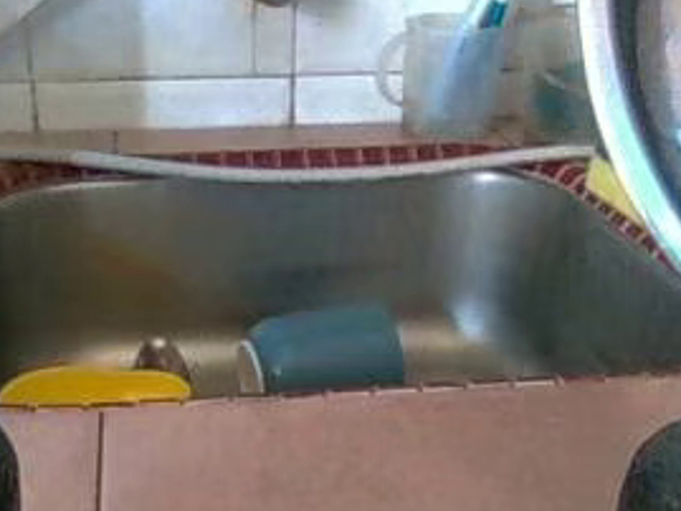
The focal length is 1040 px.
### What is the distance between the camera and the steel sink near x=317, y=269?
Around 73.4 cm.

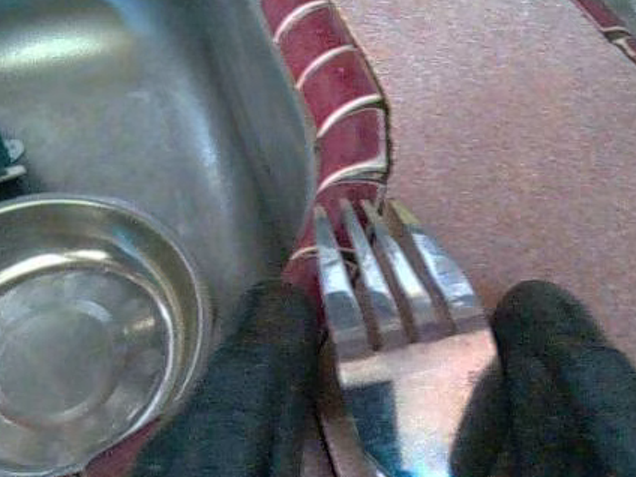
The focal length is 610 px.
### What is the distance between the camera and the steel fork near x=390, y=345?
Around 9.2 cm.

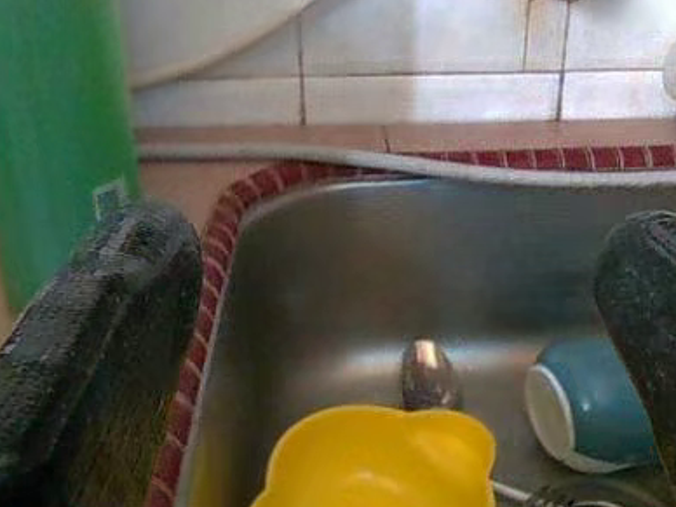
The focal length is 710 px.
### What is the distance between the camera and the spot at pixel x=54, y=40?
Around 22.6 cm.

